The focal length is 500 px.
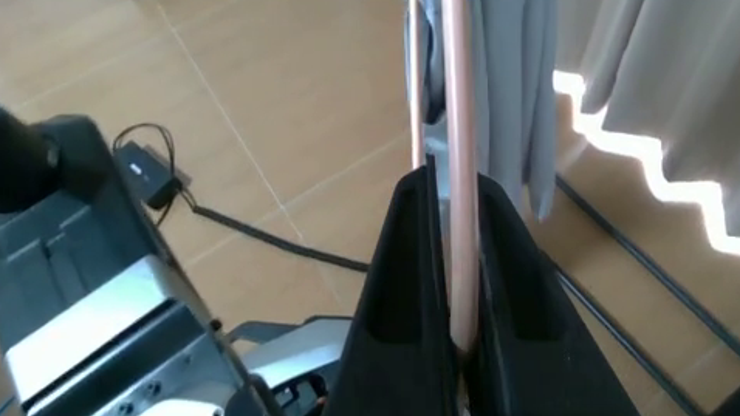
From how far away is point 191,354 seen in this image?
416 mm

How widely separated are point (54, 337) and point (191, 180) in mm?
999

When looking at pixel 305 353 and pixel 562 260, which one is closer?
pixel 305 353

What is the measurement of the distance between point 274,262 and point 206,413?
2.764ft

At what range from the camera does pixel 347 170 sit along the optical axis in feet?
4.178

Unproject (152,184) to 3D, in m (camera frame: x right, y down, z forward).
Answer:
(-0.548, -0.058, 1.330)

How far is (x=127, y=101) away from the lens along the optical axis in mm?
1564

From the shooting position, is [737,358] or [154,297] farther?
[737,358]

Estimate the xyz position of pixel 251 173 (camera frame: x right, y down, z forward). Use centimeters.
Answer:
(-30.1, -8.7, 133.9)

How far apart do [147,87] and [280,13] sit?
0.462 m

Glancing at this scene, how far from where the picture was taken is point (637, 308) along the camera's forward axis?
38.25 inches

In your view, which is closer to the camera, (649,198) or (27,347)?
(27,347)

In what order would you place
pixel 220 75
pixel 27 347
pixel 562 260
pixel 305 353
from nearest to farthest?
1. pixel 27 347
2. pixel 305 353
3. pixel 562 260
4. pixel 220 75

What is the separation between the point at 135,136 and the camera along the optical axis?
148.8 centimetres

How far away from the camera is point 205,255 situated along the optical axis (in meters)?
1.261

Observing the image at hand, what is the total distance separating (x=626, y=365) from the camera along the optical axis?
933mm

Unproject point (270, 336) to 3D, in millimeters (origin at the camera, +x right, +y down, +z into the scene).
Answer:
(-165, 217, 865)

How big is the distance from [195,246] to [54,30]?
108.5 cm

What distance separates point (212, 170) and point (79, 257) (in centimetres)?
94.7

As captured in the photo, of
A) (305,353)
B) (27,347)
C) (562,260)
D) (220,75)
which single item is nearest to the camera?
(27,347)

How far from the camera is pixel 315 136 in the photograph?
134.4 centimetres

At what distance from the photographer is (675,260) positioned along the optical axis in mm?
996

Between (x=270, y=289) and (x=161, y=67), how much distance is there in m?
0.854
